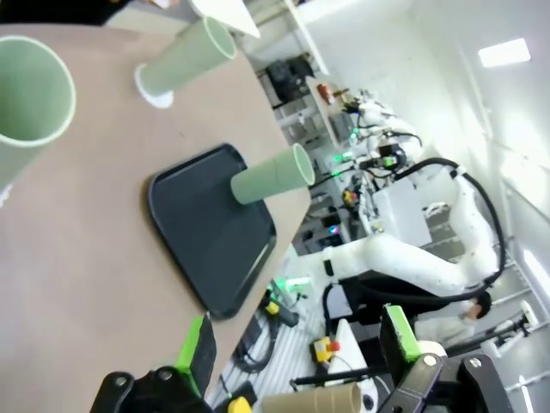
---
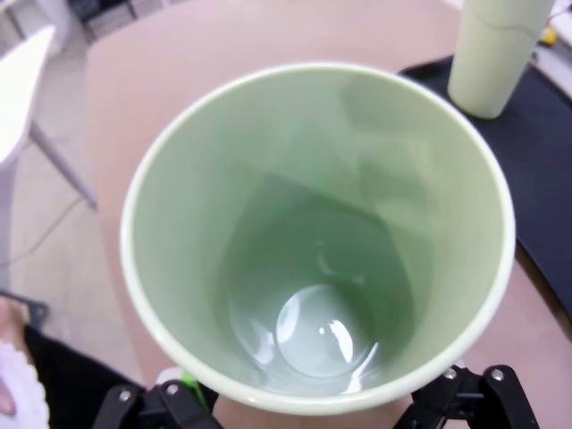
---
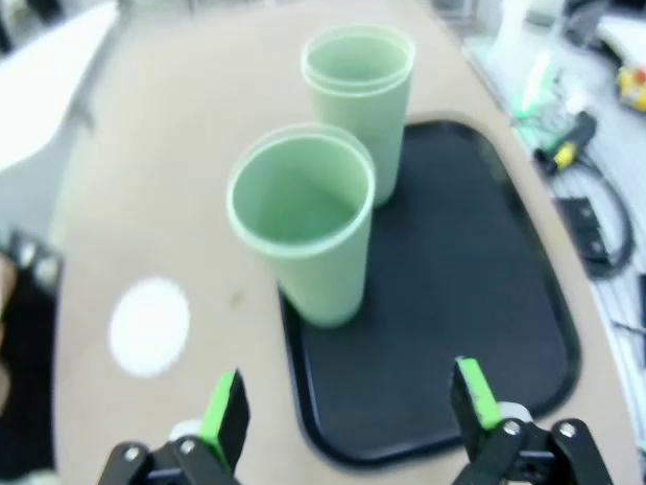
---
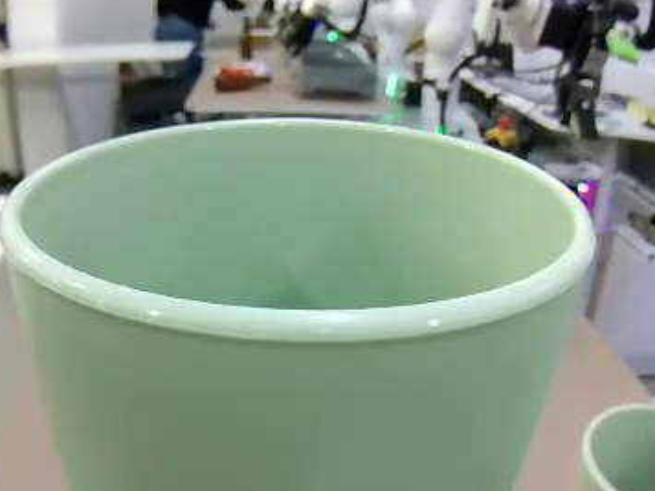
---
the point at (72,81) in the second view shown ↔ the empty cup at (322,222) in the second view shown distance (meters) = 2.69
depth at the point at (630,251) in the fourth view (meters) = 2.06
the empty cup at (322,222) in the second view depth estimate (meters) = 0.14
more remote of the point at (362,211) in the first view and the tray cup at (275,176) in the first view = point at (362,211) in the first view
